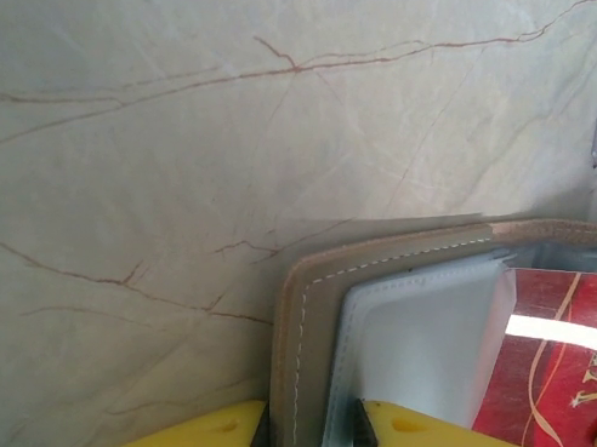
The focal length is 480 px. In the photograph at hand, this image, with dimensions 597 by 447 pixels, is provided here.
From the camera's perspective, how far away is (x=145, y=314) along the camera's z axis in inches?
2.78

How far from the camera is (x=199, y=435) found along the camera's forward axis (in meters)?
0.072

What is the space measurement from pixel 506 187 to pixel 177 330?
80 millimetres

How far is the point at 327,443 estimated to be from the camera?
9.1 centimetres

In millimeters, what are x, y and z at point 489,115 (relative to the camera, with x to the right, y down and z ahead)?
(39, -22, 98)

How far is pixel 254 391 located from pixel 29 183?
53 millimetres

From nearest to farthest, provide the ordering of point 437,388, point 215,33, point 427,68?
point 215,33 → point 427,68 → point 437,388

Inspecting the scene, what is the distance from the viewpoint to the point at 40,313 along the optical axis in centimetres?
6.2

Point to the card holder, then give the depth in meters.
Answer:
[291,353], 0.080 meters

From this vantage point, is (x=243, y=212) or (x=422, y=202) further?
(x=422, y=202)

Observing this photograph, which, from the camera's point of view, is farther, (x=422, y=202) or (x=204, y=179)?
(x=422, y=202)

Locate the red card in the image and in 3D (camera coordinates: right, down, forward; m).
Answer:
(585, 365), at (0.071, 0.035, 0.114)

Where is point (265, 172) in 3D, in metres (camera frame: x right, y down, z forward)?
(-0.005, -0.008, 0.074)

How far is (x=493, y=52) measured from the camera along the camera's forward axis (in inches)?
3.64

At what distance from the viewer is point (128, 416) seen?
7.5 cm

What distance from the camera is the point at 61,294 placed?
6.3 centimetres

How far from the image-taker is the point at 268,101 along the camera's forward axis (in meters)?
0.070
